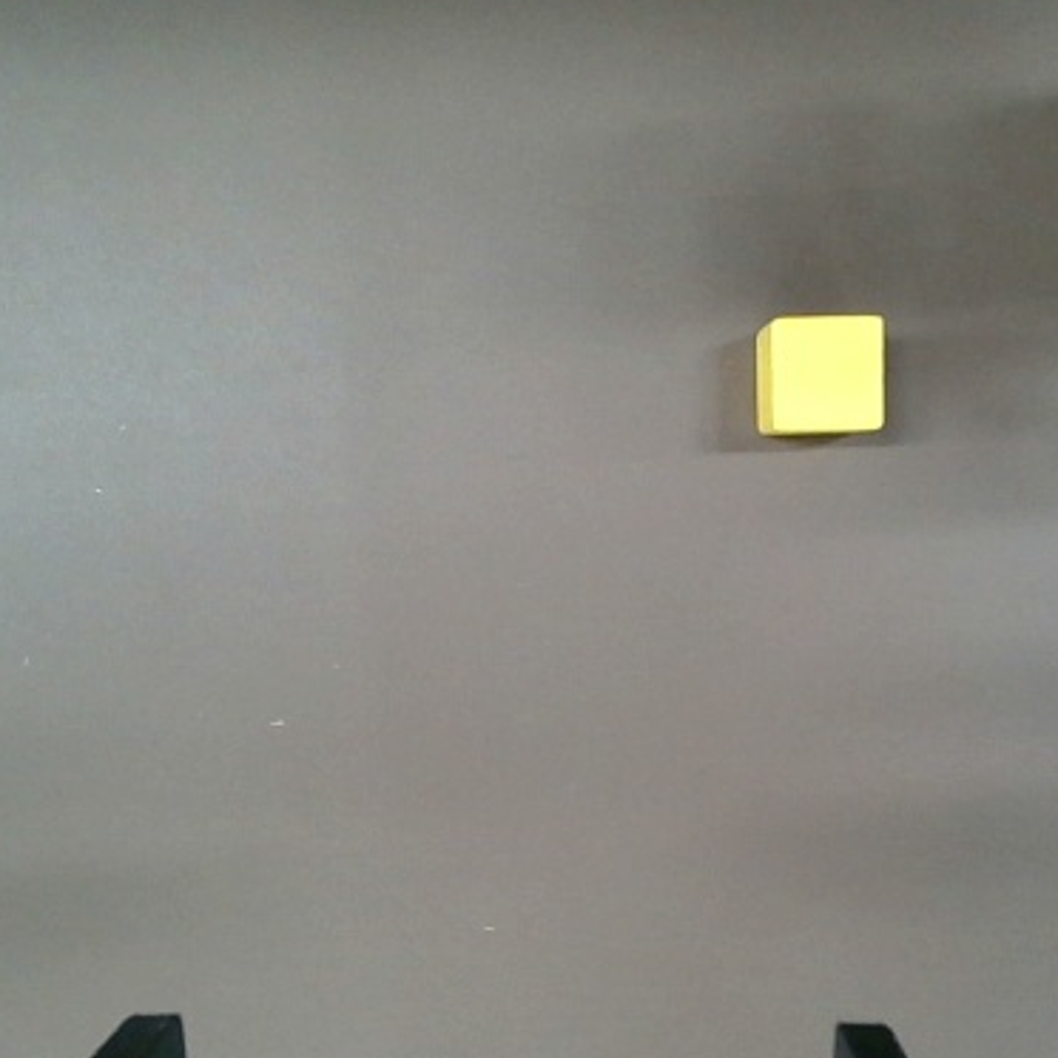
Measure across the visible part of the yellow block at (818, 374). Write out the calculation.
Actual span: about 5.3 cm
Edges: (816, 315), (821, 437)
Span in pixels = sqrt((821 - 816)^2 + (437 - 315)^2) = 122 px
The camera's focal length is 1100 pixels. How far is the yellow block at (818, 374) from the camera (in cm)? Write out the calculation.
Distance from the camera = focal length * actual span / span in pixels = 1100 * 5.3 / 122 = 47.8 cm
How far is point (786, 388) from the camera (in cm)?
48.3
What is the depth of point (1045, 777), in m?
0.563
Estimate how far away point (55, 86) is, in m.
0.515
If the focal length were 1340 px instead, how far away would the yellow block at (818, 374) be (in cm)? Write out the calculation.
Distance from the camera = focal length * actual span / span in pixels = 1340 * 5.3 / 122 = 58.2 cm
